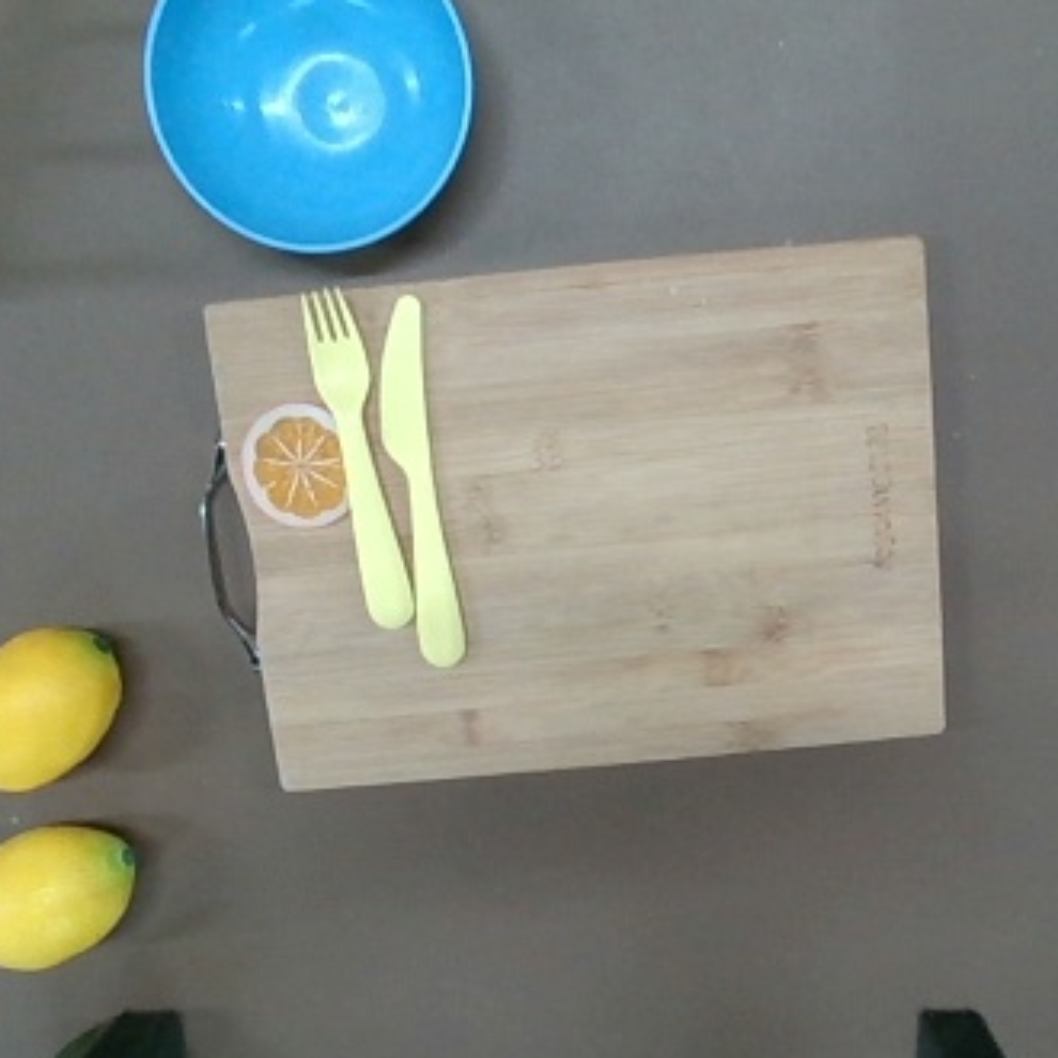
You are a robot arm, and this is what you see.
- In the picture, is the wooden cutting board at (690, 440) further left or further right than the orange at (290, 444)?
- Right.
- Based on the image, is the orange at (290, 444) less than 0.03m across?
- No.
